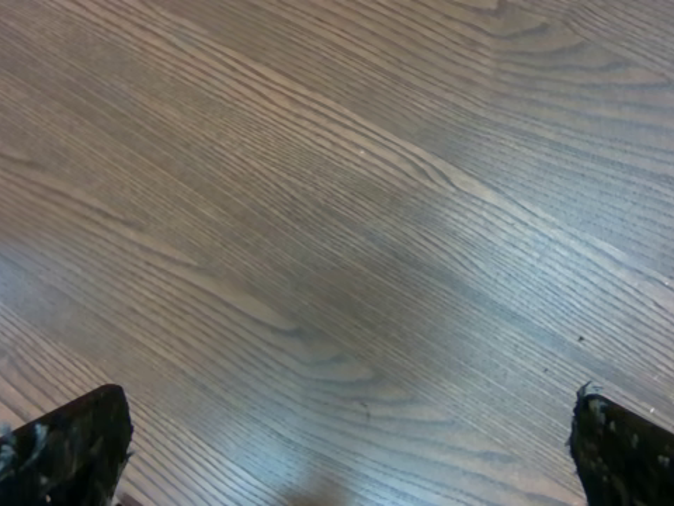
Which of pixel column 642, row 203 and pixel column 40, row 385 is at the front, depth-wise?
Pixel column 642, row 203.
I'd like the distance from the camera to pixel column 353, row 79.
Approx. 35 cm.
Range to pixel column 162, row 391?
Approx. 37 cm.
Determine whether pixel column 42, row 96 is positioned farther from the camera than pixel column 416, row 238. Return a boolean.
True
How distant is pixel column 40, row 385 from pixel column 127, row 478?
Approx. 11 cm.
